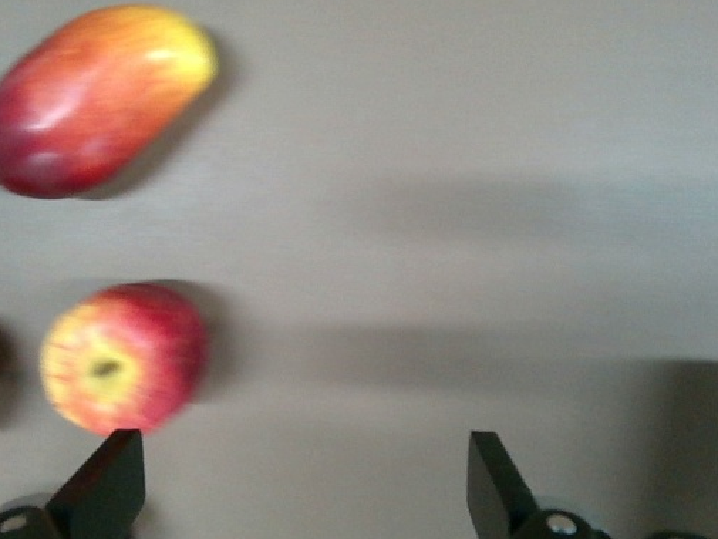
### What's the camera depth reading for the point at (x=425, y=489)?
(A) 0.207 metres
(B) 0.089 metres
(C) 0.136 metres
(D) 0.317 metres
(D)

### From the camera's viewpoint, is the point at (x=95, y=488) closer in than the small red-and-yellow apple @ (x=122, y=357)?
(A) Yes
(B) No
(A)

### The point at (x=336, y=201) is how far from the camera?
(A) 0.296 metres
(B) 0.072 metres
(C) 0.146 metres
(A)

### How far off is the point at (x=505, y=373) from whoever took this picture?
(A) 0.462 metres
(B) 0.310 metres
(B)

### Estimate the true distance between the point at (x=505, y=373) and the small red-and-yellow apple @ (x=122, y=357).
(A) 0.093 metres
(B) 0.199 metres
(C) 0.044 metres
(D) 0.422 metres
(B)

